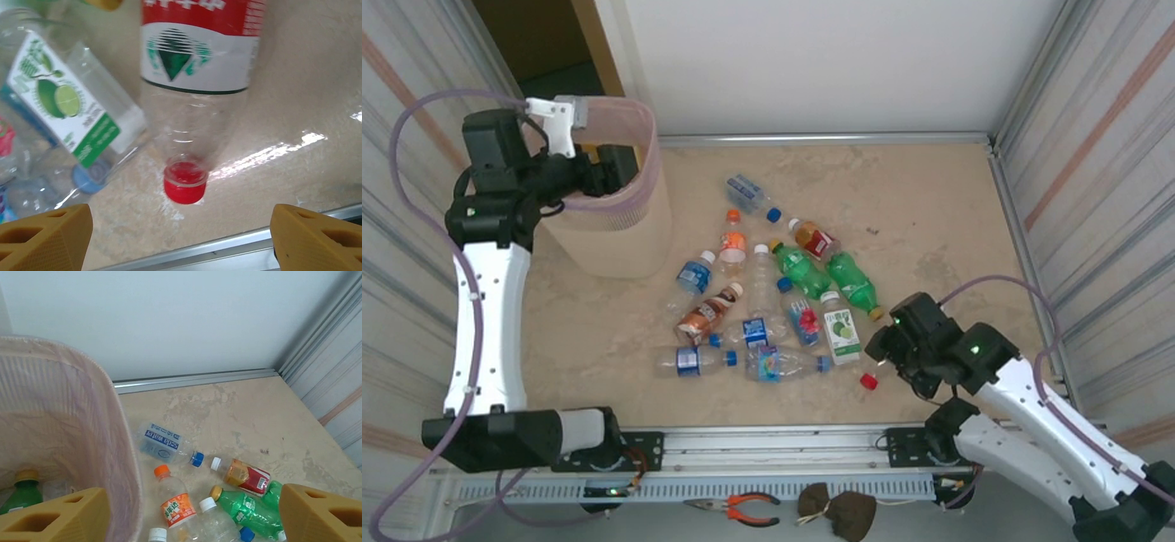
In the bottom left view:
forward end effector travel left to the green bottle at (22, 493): 7.5 in
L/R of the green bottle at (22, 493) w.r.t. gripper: left
